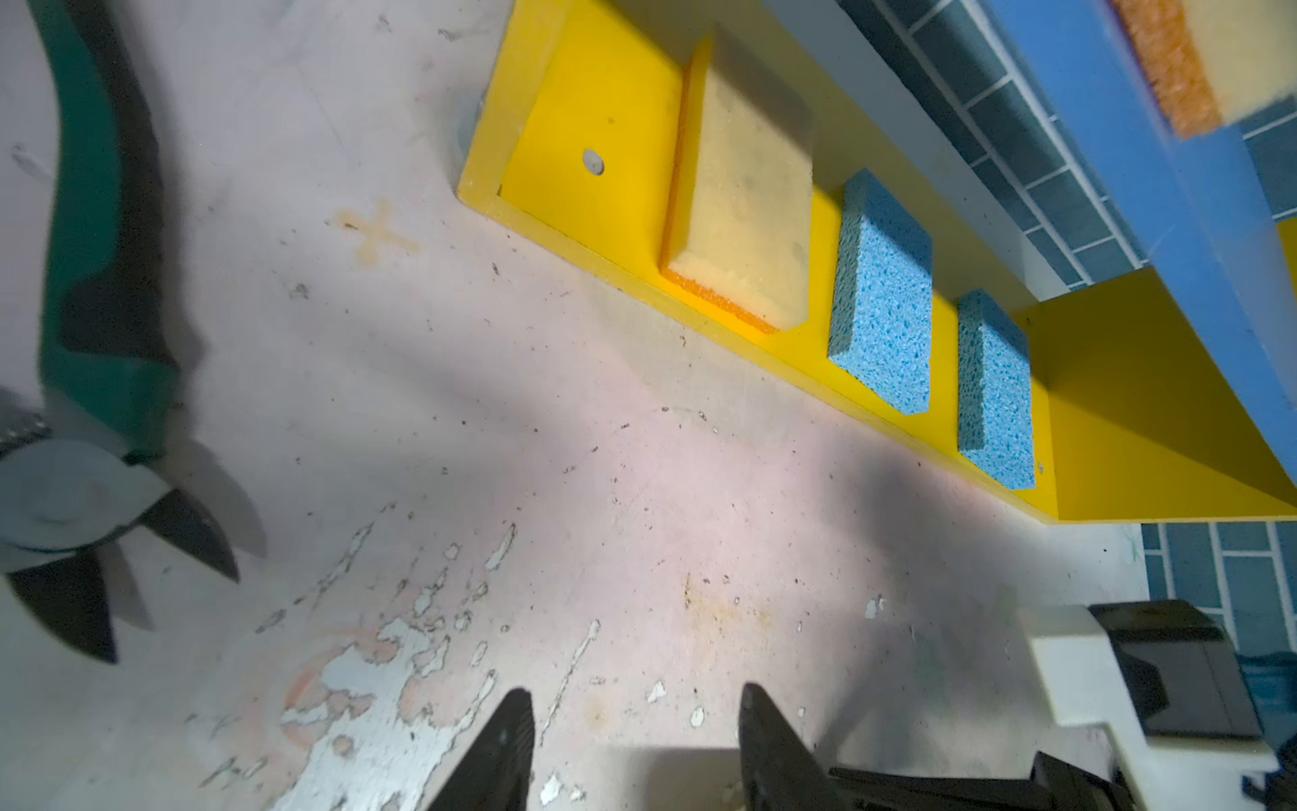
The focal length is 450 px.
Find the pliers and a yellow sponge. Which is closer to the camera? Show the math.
Pliers: pixel (105, 488), depth ~ 10.0 cm
Yellow sponge: pixel (736, 246), depth ~ 18.7 cm
Compare the depths: 10.0 < 18.7
Answer: pliers
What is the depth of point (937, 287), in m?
0.33
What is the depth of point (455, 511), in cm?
15.0
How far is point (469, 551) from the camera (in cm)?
15.1
